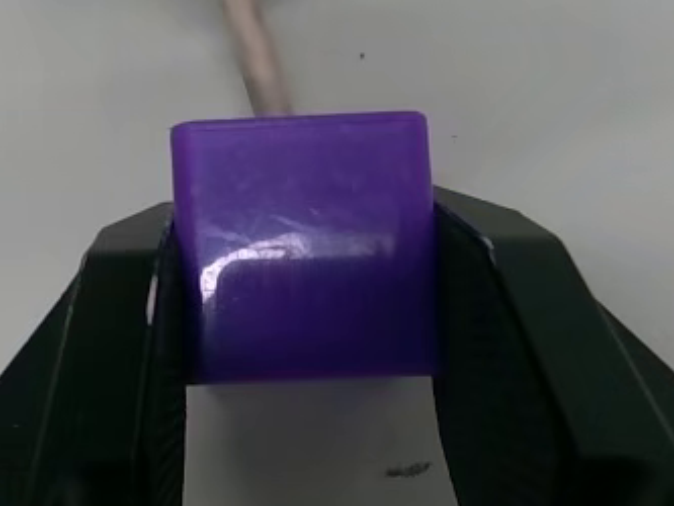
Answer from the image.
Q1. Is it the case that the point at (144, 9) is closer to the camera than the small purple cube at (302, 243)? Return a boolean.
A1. false

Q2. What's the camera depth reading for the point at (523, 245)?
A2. ~7.8 centimetres

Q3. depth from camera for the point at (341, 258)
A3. ~8.4 centimetres

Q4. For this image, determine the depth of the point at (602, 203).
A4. ~11.7 centimetres

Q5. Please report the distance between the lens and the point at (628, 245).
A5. ~11.6 centimetres

